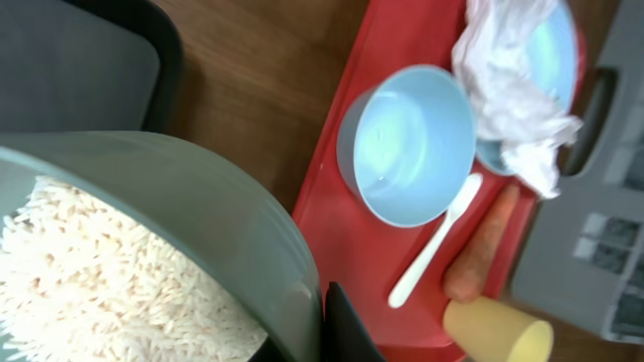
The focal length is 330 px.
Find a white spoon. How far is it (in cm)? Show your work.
Pixel: (400, 292)
Opposite edges: (391, 307), (479, 174)
Size in pixels = √((479 − 391)² + (307 − 174)²) = 159 px
Physical size ≈ 16.2 cm
Depth = focal length × physical size ÷ size in pixels = 330 × 16.2 ÷ 159 = 33.6 cm
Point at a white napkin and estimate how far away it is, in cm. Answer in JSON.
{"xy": [521, 120], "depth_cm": 28.2}
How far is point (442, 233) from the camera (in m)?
0.32
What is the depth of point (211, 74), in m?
0.21
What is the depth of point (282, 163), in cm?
24.8
